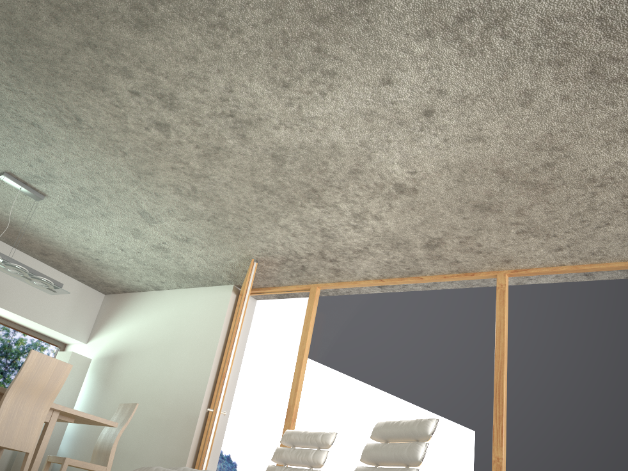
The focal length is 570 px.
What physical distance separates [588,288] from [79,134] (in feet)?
13.1

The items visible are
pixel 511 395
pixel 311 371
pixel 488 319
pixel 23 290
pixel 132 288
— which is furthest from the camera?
pixel 132 288

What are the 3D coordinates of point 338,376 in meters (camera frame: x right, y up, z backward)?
(0.22, -1.28, -5.16)

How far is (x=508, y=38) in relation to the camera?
2674 millimetres

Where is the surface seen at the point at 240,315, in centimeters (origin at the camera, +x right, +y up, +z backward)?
(-68, -73, -523)

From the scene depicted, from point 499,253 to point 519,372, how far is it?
93cm

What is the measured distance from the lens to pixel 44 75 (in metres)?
3.56

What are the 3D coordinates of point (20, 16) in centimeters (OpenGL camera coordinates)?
(-164, 122, -313)

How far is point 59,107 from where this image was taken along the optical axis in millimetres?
3828

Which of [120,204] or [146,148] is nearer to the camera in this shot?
[146,148]

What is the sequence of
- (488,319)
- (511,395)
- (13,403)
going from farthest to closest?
(488,319), (511,395), (13,403)

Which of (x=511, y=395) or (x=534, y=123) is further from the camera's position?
(x=511, y=395)

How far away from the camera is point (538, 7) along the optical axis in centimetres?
250

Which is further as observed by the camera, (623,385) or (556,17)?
(623,385)

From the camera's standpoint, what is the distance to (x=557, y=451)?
3.97 m

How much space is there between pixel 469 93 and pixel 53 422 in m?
3.84

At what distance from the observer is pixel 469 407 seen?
443cm

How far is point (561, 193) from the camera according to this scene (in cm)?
369

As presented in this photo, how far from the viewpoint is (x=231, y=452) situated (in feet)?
65.9

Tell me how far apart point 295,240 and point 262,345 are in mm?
17654

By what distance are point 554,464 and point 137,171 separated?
370cm

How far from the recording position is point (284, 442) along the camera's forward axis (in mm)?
4719

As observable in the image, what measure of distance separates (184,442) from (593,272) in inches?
157
